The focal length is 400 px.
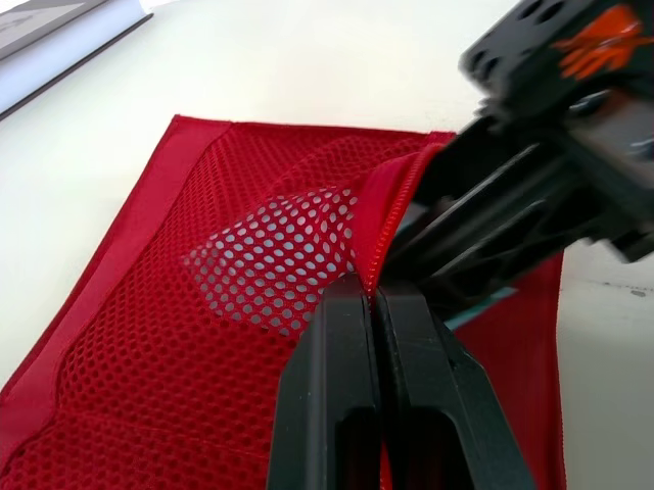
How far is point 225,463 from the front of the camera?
10.0 cm

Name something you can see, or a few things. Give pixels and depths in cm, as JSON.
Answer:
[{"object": "white packet", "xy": [276, 265], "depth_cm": 12.8}]

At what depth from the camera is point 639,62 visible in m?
0.072

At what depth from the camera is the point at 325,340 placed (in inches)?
2.57

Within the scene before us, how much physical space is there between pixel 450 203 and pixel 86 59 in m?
0.453

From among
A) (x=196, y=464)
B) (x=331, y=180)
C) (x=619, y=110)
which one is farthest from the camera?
(x=331, y=180)

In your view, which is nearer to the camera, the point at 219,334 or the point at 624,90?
the point at 624,90

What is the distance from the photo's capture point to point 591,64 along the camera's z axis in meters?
0.076

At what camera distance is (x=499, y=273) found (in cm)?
9.8

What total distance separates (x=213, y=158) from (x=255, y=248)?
9.7 centimetres

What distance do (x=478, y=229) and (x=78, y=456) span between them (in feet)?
0.412

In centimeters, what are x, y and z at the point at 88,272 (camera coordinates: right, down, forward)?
(-10.6, 1.0, 17.4)

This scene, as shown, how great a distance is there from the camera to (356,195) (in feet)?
0.413

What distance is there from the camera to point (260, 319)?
4.80 inches

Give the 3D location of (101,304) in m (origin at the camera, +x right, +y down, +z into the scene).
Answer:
(-0.088, 0.021, 0.154)

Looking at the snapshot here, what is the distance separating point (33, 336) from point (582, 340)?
7.60 inches

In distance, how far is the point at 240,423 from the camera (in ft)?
0.344
